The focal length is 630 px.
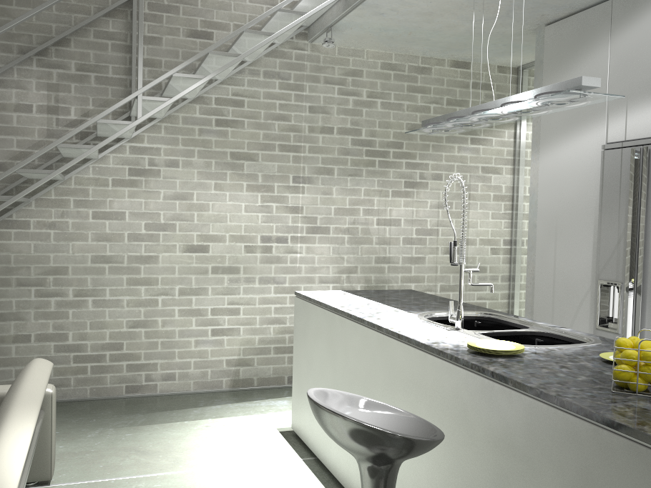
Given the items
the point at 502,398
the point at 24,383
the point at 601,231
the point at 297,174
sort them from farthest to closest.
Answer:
the point at 297,174, the point at 601,231, the point at 24,383, the point at 502,398

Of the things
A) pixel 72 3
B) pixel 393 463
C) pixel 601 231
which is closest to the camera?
pixel 393 463

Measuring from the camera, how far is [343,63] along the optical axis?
18.3 feet

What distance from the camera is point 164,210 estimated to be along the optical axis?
202 inches

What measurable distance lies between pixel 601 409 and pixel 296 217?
3.93 m

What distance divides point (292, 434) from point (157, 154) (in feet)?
7.99

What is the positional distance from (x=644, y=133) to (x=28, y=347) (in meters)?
4.58

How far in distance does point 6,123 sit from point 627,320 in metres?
4.54

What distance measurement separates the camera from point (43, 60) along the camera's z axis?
4760mm

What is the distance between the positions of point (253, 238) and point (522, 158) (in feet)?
8.89

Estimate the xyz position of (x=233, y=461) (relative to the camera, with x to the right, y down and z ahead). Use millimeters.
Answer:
(-556, 1319, 3827)

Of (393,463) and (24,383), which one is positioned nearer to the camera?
(393,463)

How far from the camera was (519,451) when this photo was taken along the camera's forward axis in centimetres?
205

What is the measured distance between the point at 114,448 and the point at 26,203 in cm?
197

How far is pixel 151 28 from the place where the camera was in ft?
16.5

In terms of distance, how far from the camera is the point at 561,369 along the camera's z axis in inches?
88.6

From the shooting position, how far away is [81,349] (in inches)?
195

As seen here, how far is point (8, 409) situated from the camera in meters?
2.47

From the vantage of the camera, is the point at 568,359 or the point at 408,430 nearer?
the point at 408,430

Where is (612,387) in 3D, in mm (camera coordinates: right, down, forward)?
(894, 449, 1999)

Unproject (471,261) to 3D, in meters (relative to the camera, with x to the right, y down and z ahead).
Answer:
(1.40, 0.17, 6.11)

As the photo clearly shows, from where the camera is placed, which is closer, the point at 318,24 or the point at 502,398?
the point at 502,398

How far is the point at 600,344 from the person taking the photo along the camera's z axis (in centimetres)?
274
